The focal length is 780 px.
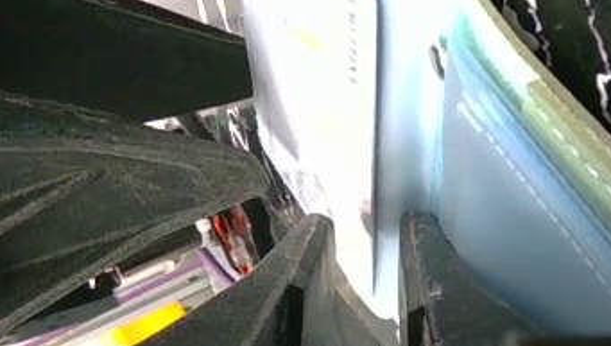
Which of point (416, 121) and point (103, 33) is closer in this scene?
point (416, 121)

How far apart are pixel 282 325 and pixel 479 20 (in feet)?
0.154

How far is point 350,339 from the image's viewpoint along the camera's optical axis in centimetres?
27.2

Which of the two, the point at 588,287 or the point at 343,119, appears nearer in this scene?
the point at 588,287

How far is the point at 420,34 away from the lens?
0.112 m

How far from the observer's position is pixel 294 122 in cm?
17.3

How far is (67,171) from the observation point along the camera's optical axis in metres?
0.166

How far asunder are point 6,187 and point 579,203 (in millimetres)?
122

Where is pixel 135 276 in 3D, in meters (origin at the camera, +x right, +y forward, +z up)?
(-0.090, 0.437, -0.055)

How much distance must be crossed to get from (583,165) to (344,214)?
86mm

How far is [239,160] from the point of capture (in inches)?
6.81

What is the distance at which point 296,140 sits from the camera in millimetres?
176

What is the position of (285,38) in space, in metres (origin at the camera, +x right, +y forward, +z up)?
(-0.003, 0.158, 0.027)

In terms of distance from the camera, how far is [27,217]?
16.8 cm

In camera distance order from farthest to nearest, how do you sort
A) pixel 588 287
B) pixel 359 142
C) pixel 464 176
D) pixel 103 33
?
1. pixel 103 33
2. pixel 359 142
3. pixel 464 176
4. pixel 588 287

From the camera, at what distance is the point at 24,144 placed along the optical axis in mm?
155

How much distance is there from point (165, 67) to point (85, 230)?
0.043m

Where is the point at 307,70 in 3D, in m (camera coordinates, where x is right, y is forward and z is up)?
(0.001, 0.153, 0.020)

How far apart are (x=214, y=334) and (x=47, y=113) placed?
0.086 m

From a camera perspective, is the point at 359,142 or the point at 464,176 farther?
the point at 359,142

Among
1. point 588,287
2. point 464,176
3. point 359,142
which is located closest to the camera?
point 588,287

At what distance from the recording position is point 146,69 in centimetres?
19.4

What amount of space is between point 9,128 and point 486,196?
94 millimetres
